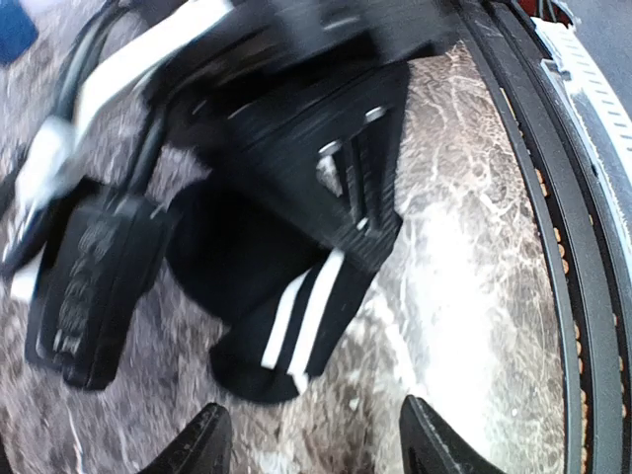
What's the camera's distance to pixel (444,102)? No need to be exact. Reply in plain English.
The camera is 18 centimetres from pixel (444,102).
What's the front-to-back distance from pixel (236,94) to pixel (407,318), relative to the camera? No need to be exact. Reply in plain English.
It's 7 centimetres farther away.
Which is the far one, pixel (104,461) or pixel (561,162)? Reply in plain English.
Pixel (561,162), by depth.
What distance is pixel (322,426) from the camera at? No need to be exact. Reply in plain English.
Pixel (322,426) sits about 12 centimetres away.
